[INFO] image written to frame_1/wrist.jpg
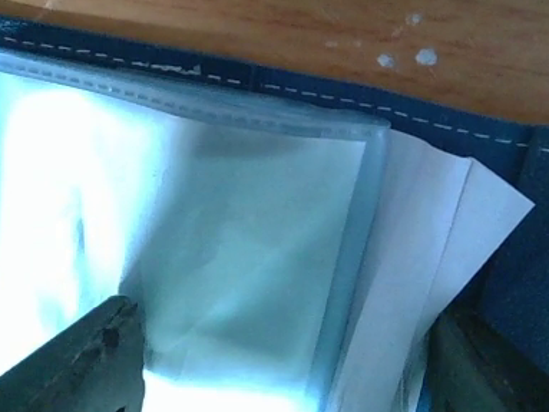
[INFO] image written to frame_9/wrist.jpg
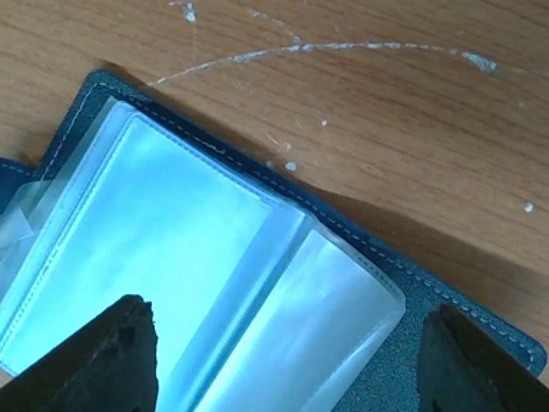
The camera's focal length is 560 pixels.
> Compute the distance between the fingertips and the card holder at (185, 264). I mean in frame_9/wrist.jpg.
Approx. 3.2 in.
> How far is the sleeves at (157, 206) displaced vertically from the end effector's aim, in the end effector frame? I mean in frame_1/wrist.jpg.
Up 0.8 in.
